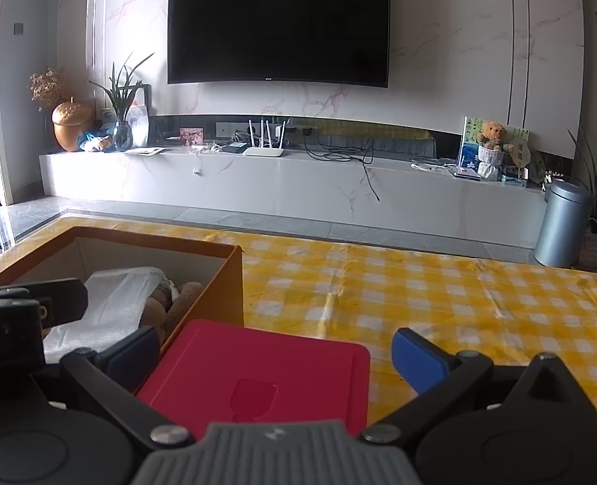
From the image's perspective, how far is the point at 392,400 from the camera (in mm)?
311

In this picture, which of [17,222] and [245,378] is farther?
[17,222]

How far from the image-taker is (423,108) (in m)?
1.666

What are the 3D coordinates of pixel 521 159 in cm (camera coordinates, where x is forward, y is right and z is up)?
(156.7, 115.6, 42.2)

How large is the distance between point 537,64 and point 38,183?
325.9 centimetres

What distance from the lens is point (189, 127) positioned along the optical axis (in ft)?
6.394

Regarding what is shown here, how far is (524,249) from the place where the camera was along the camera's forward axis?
158.1cm

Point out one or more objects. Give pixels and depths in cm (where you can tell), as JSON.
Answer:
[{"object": "brown plush toy", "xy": [179, 304]}, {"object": "white mesh bag", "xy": [113, 305]}, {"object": "checked tablecloth", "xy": [451, 305], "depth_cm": 45.7}, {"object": "open orange cardboard box", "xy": [234, 286], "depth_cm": 31.5}, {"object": "red lid", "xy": [259, 382], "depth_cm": 18.4}]

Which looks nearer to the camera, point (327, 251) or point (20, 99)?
point (327, 251)

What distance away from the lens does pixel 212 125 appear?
6.293 ft

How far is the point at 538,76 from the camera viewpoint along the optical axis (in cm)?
144.5

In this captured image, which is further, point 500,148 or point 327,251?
point 500,148

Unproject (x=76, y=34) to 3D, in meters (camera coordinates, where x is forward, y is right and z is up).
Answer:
(1.780, -1.465, 1.411)

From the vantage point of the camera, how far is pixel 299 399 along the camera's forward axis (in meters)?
0.175

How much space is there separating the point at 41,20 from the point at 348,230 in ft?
8.432

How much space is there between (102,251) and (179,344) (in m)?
0.214

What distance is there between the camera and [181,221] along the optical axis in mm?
1690

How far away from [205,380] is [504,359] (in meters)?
0.346
